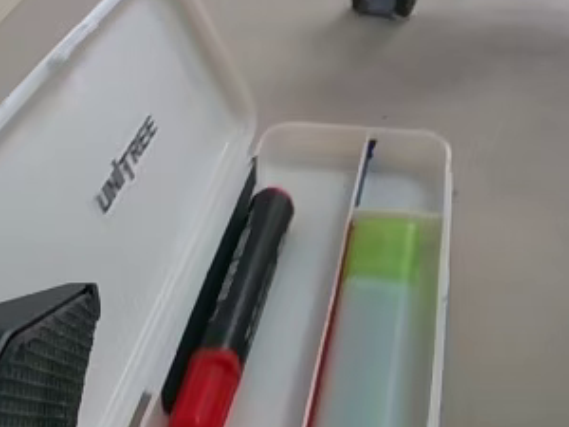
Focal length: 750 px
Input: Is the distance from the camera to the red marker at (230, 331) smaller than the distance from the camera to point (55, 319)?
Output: no
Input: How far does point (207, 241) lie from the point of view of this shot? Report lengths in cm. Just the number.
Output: 28.4
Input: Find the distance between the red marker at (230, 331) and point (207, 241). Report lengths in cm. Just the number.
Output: 4.4
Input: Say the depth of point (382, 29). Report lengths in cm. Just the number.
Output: 47.4
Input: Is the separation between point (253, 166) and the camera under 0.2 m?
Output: no
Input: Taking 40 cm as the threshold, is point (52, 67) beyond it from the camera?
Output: no
